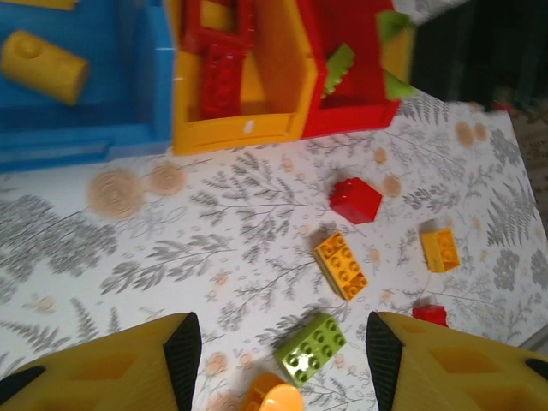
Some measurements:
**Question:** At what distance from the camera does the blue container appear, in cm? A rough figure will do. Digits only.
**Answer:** 26

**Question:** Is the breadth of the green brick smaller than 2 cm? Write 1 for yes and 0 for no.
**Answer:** 0

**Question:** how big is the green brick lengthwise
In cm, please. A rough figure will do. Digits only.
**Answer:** 6

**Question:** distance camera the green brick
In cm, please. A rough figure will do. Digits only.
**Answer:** 29

